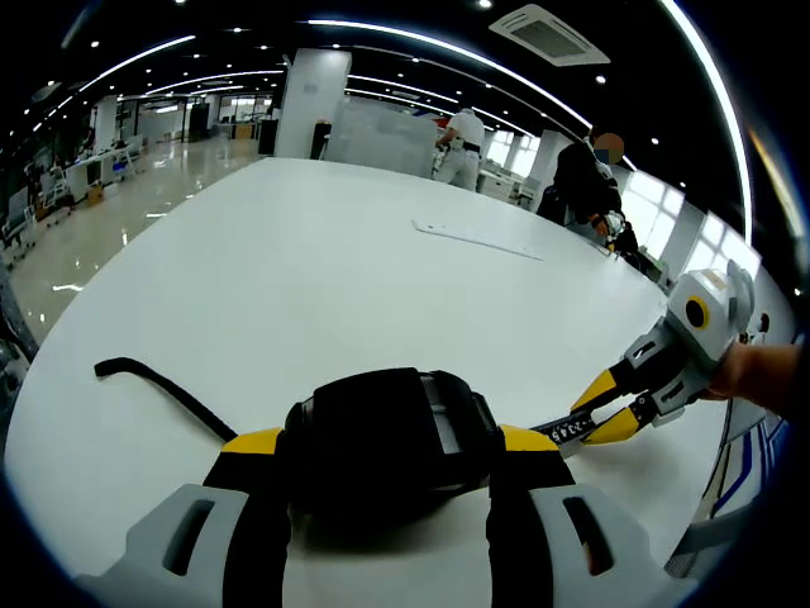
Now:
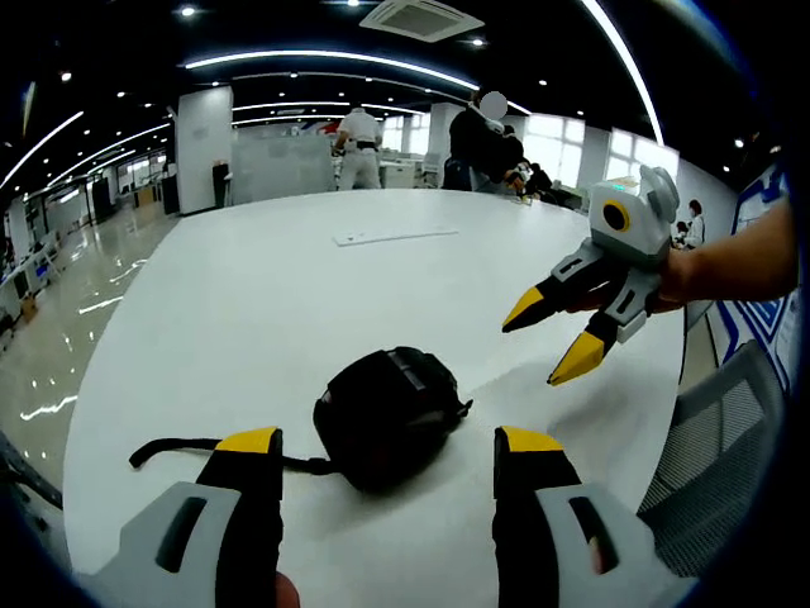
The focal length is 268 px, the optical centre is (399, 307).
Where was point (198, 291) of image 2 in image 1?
[249, 226]
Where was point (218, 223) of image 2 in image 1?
[301, 171]
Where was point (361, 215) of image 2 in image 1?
[447, 210]
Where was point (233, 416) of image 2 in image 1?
[219, 367]
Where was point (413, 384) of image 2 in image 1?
[441, 441]
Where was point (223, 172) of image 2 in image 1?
[325, 131]
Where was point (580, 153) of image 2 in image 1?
[672, 226]
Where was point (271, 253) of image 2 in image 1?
[341, 214]
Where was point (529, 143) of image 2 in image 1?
[628, 200]
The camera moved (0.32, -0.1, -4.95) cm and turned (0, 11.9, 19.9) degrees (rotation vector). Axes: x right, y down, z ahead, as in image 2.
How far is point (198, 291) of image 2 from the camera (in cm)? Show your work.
In image 1: (249, 226)
Lens distortion: too large to triangulate
Depth ≈ 32.5 cm
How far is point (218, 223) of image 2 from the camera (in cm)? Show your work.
In image 1: (301, 171)
Lens distortion: too large to triangulate
Depth ≈ 62.9 cm
